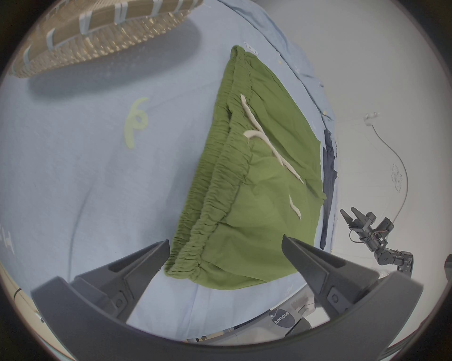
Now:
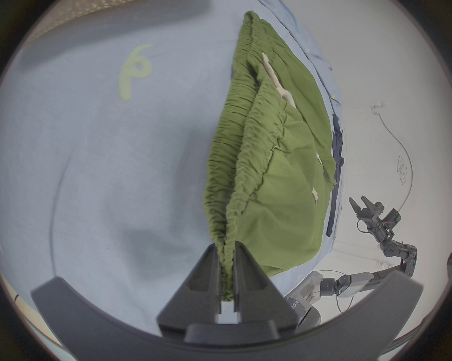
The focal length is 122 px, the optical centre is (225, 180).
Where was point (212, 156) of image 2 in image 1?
[192, 188]
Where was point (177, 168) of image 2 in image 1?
[167, 198]
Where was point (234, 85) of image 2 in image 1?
[212, 131]
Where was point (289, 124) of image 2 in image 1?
[254, 162]
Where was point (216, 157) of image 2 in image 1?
[194, 189]
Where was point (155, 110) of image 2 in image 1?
[151, 156]
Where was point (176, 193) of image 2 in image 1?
[166, 215]
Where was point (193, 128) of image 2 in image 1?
[179, 168]
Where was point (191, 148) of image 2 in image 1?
[177, 183]
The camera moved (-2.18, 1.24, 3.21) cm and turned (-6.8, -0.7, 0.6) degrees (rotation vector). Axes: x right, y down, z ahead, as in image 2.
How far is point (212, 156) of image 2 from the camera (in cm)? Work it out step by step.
Match in image 1: (192, 188)
Lens distortion: small
With the camera's turn undone = (192, 188) rotated by (6.8, 0.7, -0.6) degrees = (194, 174)
Parallax in x = 194 - 212 = -18 px
Pixels from centre = 194 - 225 = -31 px
Depth = (focal length × move right - pixels from centre × move ahead) / parallax = (122 × (-2.18) - (-31) × 3.21) / (-18) = (-265.96 - (-99.51)) / (-18) = -166.45 / (-18) = 9.2 cm
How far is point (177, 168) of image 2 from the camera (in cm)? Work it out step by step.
Match in image 1: (167, 198)
Lens distortion: too large to triangulate
Estimated depth ≈ 7.9 cm
